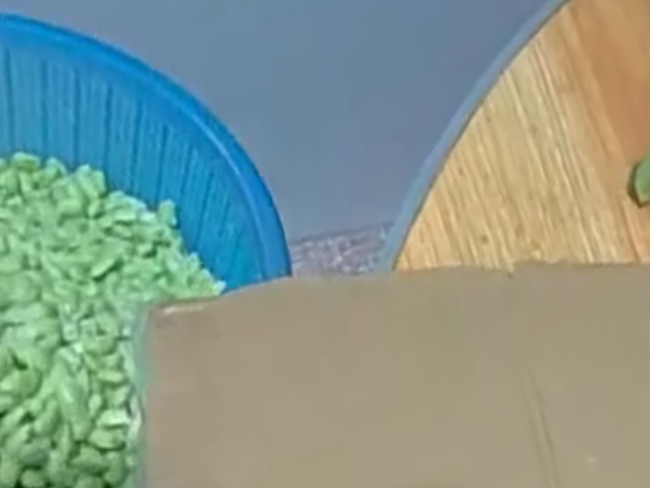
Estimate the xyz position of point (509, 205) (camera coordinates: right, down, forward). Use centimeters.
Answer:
(6.6, -1.4, 40.6)

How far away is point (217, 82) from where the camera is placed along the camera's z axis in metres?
1.101

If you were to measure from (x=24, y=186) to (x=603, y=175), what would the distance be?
38.2 cm

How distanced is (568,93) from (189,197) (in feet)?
0.872

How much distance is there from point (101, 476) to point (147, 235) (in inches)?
7.03

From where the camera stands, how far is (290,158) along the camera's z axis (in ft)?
4.034

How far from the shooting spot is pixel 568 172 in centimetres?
41.5

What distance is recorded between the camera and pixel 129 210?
2.153 feet

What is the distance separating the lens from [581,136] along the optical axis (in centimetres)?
42.7

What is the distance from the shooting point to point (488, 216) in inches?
15.71

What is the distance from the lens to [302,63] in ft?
3.712

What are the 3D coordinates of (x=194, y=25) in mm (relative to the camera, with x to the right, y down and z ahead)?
(-114, -191, 1016)

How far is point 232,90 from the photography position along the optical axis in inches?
44.23

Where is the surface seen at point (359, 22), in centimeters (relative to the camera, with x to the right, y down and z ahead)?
(3.5, -21.6, 112.4)

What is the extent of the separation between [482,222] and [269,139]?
0.820 metres

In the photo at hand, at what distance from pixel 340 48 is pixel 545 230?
765 millimetres

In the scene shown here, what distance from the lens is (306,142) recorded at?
1.224 metres
